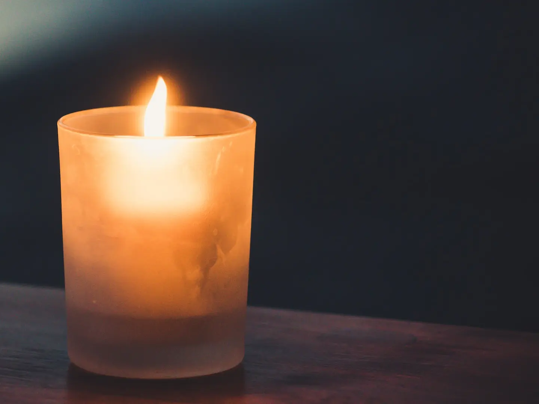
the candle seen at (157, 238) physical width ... 5.8 cm.
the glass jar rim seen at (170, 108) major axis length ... 6.7 cm.
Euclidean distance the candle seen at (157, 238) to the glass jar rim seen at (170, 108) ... 5.5 cm.
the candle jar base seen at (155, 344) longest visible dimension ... 5.6 cm.
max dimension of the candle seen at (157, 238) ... 9.4 cm.
